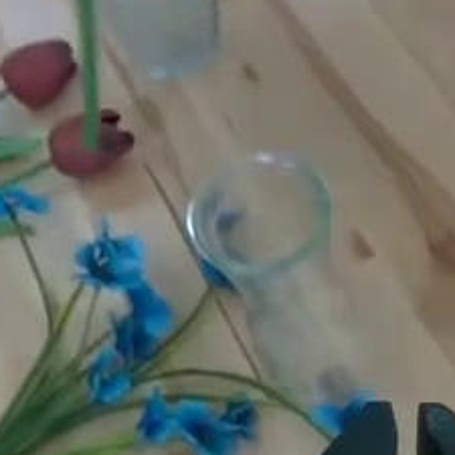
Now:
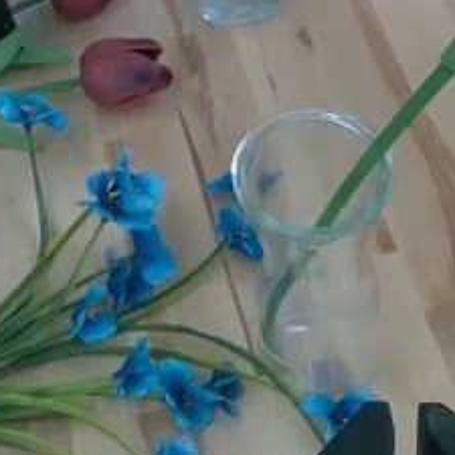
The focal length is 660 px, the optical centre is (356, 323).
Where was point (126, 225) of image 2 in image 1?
[119, 287]
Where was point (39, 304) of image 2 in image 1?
[57, 375]
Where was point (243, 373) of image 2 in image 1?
[255, 399]
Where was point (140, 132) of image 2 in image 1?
[117, 196]
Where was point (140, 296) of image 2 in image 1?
[147, 349]
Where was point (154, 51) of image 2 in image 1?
[113, 118]
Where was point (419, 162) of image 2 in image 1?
[380, 169]
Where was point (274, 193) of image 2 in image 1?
[236, 234]
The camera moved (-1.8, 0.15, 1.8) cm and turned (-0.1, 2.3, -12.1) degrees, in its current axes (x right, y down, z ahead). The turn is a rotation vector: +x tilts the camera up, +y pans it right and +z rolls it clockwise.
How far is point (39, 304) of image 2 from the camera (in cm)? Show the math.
Same point in image 1: (57, 375)
Lens distortion: small
Corrected for the turn = (57, 375) rotated by (0.1, -2.3, 12.1) degrees = (20, 307)
Shift in x = 20 − 39 = -19 px
Pixels from centre = 20 − 356 = -336 px
Depth = (focal length × move right − pixels from centre × move ahead) / shift = (660 × (-1.8) − (-336) × 1.8) / (-19) = (-1188 − (-604.8)) / (-19) = -583.2 / (-19) = 30.7 cm
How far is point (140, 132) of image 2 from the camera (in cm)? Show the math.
Same point in image 1: (117, 196)
Lens distortion: small
Corrected for the turn = (117, 196) rotated by (0.1, -2.3, 12.1) degrees = (119, 142)
Shift in x = 119 − 140 = -21 px
Pixels from centre = 119 − 356 = -237 px
Depth = (focal length × move right − pixels from centre × move ahead) / shift = (660 × (-1.8) − (-237) × 1.8) / (-21) = (-1188 − (-426.6)) / (-21) = -761.4 / (-21) = 36.3 cm
